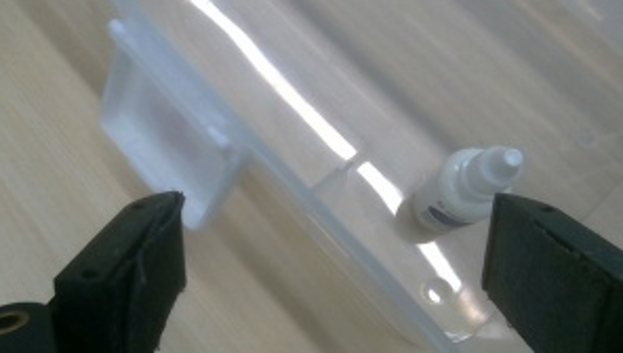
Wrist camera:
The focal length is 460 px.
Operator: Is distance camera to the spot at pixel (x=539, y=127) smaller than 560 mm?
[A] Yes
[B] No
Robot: A
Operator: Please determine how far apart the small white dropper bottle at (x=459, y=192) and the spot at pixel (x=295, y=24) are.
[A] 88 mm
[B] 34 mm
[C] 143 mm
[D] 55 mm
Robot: C
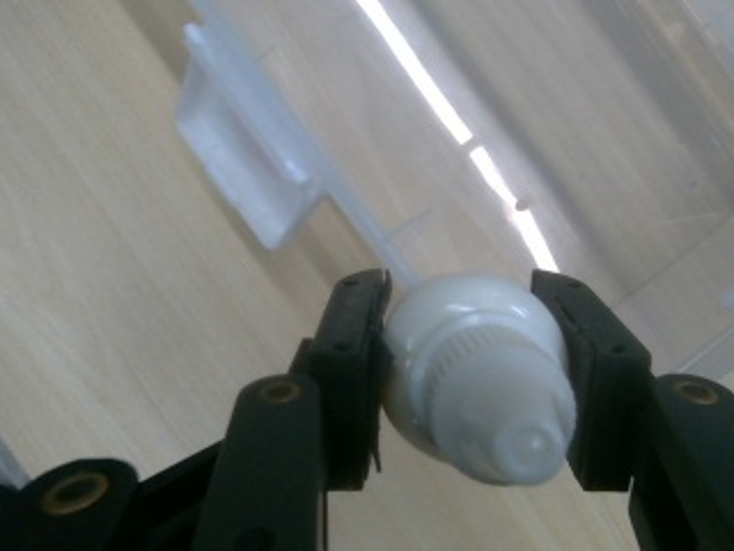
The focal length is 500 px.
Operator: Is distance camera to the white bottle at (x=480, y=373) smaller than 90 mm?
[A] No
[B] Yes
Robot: B
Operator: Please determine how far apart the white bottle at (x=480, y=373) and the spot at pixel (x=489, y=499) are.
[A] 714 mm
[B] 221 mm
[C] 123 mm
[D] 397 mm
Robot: B
